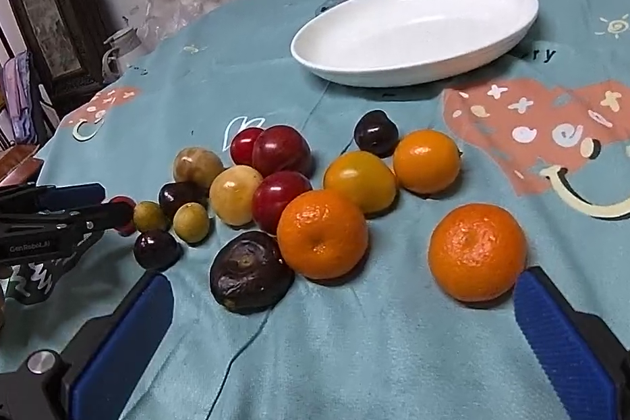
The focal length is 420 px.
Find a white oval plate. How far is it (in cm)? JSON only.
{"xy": [446, 25], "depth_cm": 42.6}
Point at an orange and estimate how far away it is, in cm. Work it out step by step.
Location: (479, 245)
Edge pixels: (436, 280), (519, 224)
Apparent size = √((519 - 436)² + (280 - 224)²) = 100 px
Physical size ≈ 4.3 cm
Depth = focal length × physical size / apparent size = 420 × 4.3 / 100 = 18.1 cm
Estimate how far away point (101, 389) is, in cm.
6.3
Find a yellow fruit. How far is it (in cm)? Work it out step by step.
Location: (356, 175)
Edge pixels: (334, 161), (393, 199)
Apparent size = √((393 - 334)² + (199 - 161)²) = 70 px
Physical size ≈ 4.0 cm
Depth = focal length × physical size / apparent size = 420 × 4.0 / 70 = 24.0 cm
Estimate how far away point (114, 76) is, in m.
1.089
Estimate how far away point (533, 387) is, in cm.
13.0
